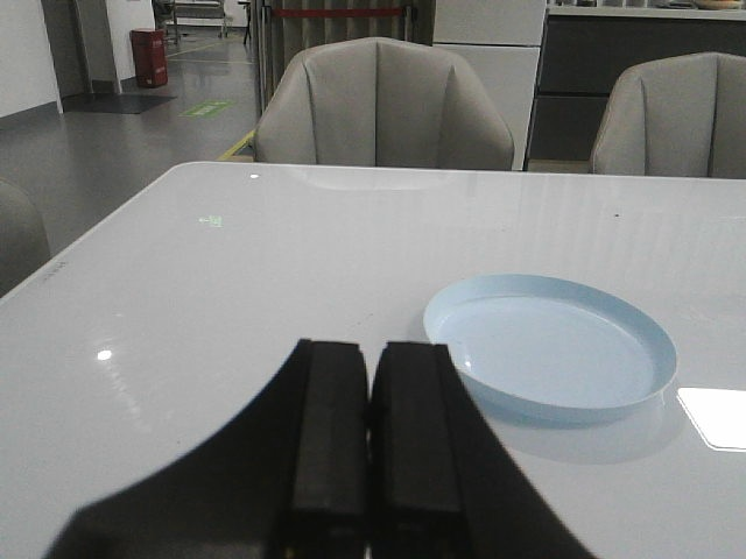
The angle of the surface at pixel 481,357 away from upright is 90 degrees.
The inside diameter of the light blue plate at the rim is 18.8 centimetres.
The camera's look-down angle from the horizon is 27 degrees.
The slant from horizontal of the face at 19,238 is 80 degrees.
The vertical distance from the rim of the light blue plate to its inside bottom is 1.4 centimetres.
